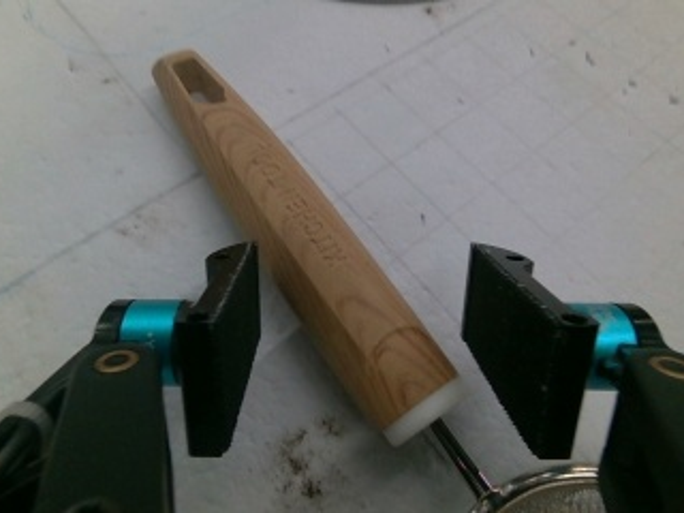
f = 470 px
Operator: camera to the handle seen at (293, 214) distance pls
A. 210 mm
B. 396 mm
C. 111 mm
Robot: C
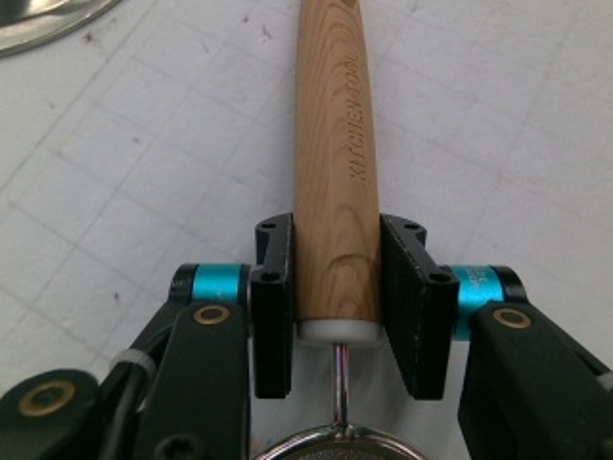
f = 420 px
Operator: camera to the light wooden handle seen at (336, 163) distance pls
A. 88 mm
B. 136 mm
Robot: A
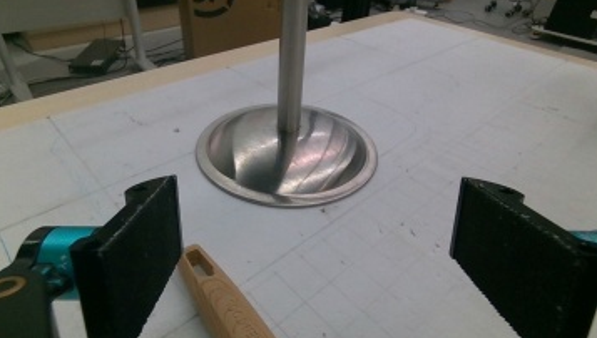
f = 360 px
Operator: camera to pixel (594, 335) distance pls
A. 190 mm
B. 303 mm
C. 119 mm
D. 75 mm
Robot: A
